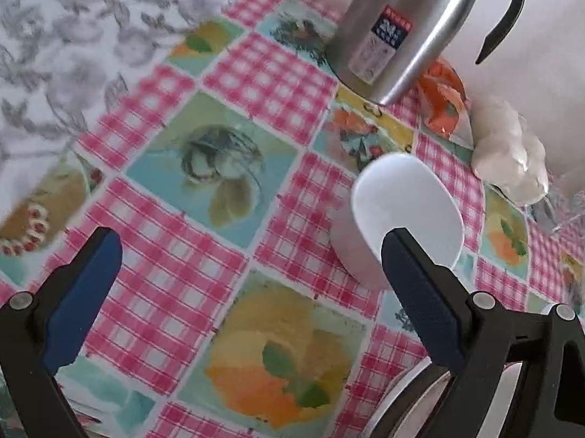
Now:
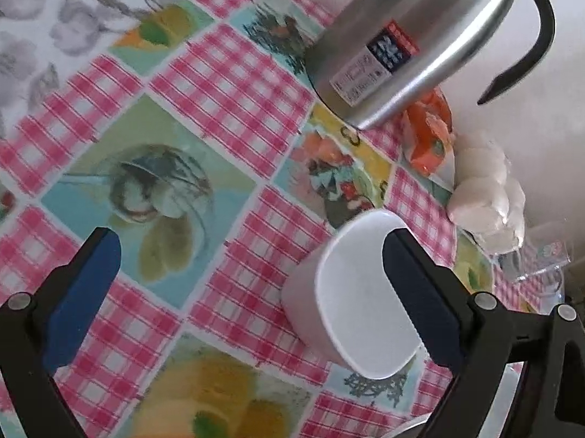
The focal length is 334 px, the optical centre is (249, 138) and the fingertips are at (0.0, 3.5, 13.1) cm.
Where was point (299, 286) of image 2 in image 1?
[343, 230]
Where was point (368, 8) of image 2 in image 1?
[368, 1]
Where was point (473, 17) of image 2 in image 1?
out of view
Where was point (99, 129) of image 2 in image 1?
[167, 117]
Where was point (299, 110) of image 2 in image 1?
[325, 92]
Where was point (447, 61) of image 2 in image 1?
[440, 32]
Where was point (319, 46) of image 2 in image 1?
[335, 40]
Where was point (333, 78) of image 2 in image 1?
[350, 63]
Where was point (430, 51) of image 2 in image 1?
[424, 26]
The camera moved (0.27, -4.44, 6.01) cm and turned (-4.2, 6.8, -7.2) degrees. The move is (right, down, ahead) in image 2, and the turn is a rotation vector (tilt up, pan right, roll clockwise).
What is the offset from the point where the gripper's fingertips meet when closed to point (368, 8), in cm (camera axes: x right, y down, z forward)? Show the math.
Match in image 1: (368, 1)
Lens distortion: too large to triangulate
Estimated depth ≈ 27.6 cm
Right of the camera ≈ 10.9 cm
Down from the camera ≈ -11.9 cm
From the fingertips = (right, down, depth) - fingertips = (10.9, -11.9, 27.6) - (0.0, 3.5, 13.1) = (10.9, -15.4, 14.5) cm
Would the fingertips close on that exact spot? no
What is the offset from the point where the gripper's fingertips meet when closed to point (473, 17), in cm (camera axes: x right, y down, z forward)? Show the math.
Match in image 1: out of view, so can't triangulate
Estimated depth ≈ 22.6 cm
Right of the camera ≈ 19.3 cm
Down from the camera ≈ -10.4 cm
From the fingertips = (right, down, depth) - fingertips = (19.3, -10.4, 22.6) - (0.0, 3.5, 13.1) = (19.3, -13.9, 9.5) cm
Would the fingertips close on that exact spot? no
